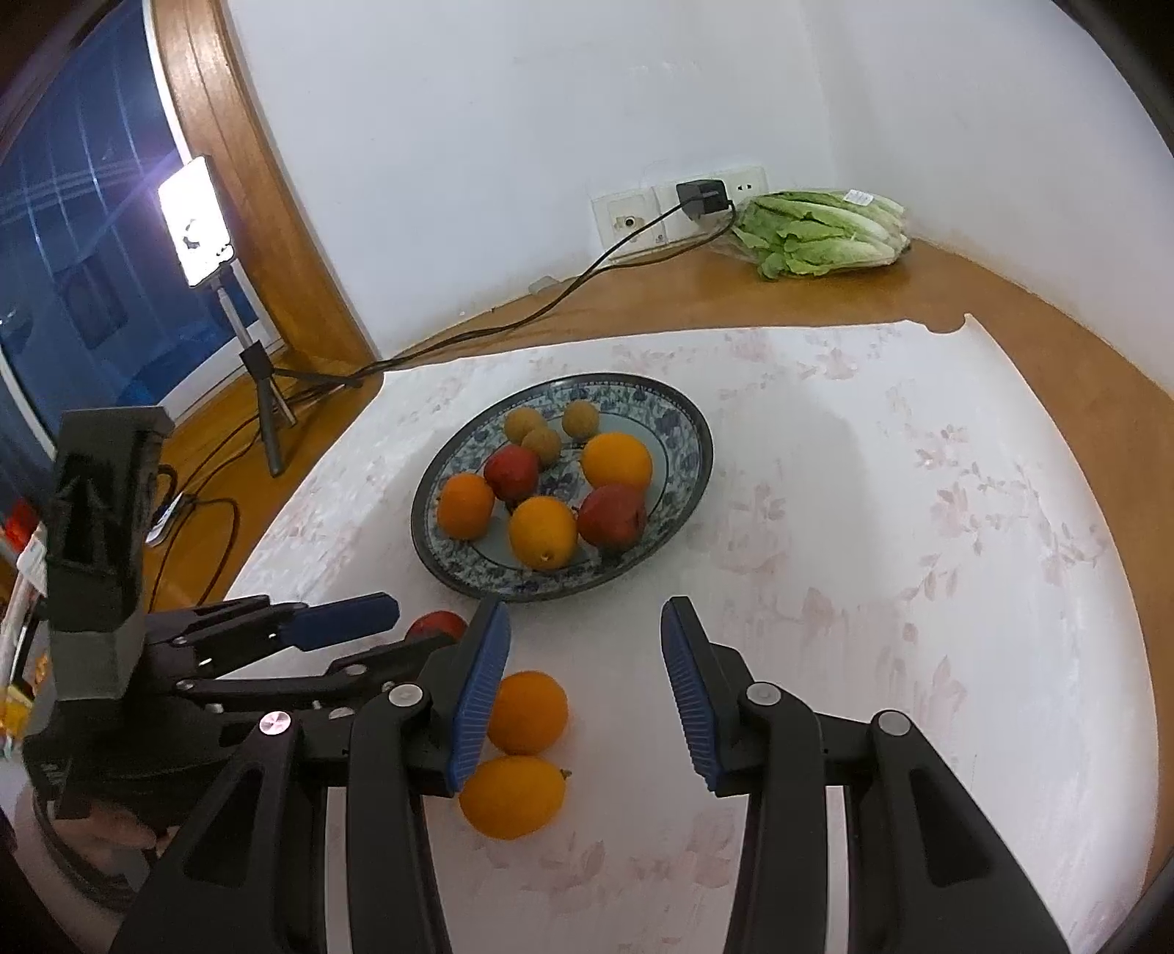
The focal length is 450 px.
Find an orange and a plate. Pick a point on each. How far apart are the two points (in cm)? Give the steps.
Orange: at (511, 796), depth ≈ 12.8 cm
Plate: at (646, 409), depth ≈ 27.7 cm
Gap across the image ≈ 16.8 cm
Depth gap = 27.7 − 12.8 = 14.9 cm
Distance = √(gap across the image² + depth gap²) = √(16.8² + 14.9²) = 22.5 cm
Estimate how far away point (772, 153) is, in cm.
48.5
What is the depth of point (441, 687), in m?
0.080
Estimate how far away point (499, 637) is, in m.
0.105
